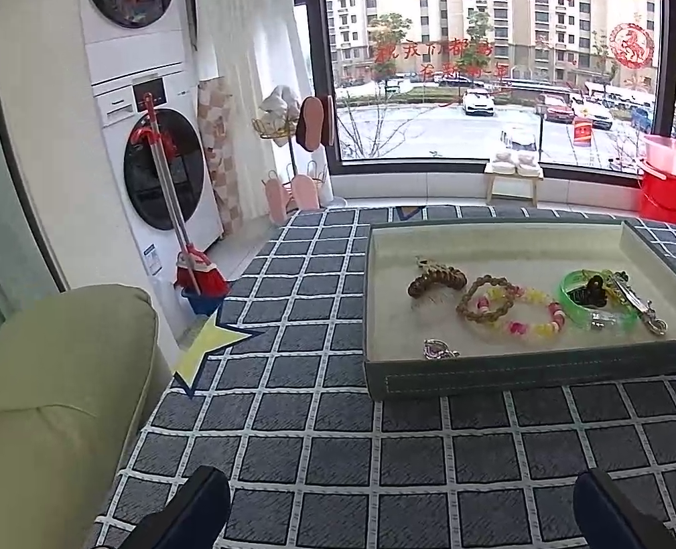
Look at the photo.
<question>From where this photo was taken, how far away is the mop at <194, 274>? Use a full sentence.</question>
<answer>From the lens, the mop at <194, 274> is about 1.352 m away.</answer>
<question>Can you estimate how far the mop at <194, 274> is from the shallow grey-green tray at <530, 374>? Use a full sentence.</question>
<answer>The direct distance between the shallow grey-green tray at <530, 374> and the mop at <194, 274> works out to 1.273 m.</answer>
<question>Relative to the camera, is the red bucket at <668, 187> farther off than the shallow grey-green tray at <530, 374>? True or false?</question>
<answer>true</answer>
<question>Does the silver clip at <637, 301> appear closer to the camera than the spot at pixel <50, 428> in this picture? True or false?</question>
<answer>true</answer>
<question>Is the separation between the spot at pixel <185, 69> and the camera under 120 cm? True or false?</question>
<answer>false</answer>
